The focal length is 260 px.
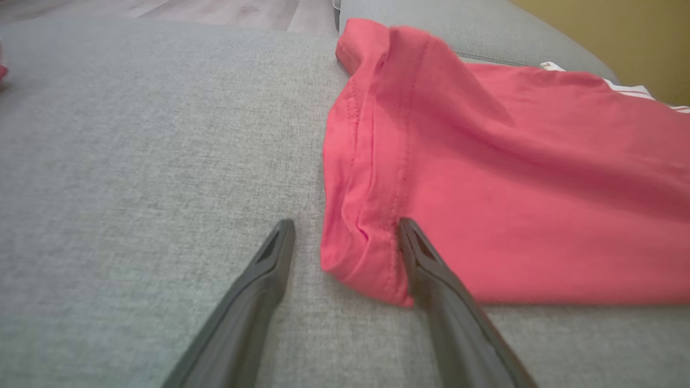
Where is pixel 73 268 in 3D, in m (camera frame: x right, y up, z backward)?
(-0.085, -0.019, -0.078)

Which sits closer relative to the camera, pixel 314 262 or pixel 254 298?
pixel 254 298

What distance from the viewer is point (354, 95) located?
13.6 centimetres

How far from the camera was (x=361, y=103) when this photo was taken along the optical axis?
0.132m

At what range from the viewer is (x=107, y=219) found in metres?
0.089

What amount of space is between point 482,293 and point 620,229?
0.085 meters

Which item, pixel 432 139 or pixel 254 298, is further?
pixel 432 139

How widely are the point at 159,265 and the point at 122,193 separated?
0.120 feet

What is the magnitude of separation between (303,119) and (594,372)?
15.6 centimetres

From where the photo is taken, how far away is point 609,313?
96 mm

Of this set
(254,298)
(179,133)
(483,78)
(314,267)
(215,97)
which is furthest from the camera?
(483,78)

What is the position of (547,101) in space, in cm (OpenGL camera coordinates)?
(15.5, 8.0, -19.7)

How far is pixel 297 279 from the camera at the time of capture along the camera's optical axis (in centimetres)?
8.7

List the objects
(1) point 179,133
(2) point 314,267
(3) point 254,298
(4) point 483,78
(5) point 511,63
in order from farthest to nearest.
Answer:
(5) point 511,63, (4) point 483,78, (1) point 179,133, (2) point 314,267, (3) point 254,298

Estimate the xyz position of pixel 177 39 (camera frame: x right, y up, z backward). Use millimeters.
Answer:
(-126, 126, -192)

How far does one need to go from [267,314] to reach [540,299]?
0.313 feet

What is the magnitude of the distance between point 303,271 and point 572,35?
3.244ft

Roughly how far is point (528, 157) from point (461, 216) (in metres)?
0.054

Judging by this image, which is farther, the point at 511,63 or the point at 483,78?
the point at 511,63

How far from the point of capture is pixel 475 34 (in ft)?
1.515

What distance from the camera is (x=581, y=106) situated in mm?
198

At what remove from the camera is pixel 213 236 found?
0.092 meters

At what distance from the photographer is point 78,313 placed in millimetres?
72
